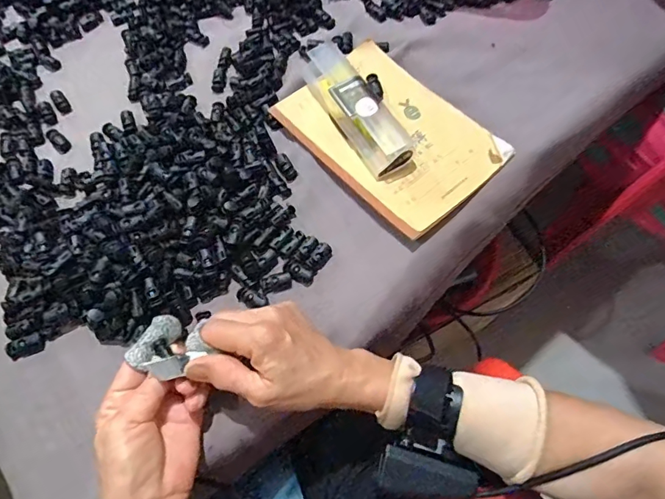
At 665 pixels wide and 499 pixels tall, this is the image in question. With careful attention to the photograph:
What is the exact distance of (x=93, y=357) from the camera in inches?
14.81

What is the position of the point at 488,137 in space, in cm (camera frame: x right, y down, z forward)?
(15.4, -11.0, 44.7)

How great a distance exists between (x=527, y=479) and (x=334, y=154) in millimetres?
318

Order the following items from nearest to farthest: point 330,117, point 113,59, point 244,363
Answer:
1. point 244,363
2. point 330,117
3. point 113,59

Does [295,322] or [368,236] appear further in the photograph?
[368,236]

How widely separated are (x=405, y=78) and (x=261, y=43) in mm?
168

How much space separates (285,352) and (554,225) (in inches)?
27.22

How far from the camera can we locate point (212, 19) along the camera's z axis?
1.800 feet

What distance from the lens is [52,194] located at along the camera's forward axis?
434mm

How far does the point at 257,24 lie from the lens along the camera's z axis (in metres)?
0.543

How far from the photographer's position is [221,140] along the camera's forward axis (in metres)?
0.451

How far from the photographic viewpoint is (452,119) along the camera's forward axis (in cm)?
46.5

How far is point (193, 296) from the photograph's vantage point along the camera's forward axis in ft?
1.295

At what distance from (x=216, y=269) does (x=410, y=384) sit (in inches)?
7.28

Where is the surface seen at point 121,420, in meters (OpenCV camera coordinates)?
(-0.139, 0.113, 0.300)

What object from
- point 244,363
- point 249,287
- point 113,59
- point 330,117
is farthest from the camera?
point 113,59

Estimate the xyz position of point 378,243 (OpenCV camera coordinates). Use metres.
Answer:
(0.043, -0.006, 0.425)

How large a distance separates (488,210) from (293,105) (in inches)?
8.92

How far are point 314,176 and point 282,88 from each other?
0.119 meters

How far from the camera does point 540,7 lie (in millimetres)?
524

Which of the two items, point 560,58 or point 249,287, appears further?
point 560,58

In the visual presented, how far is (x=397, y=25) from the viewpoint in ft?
1.693
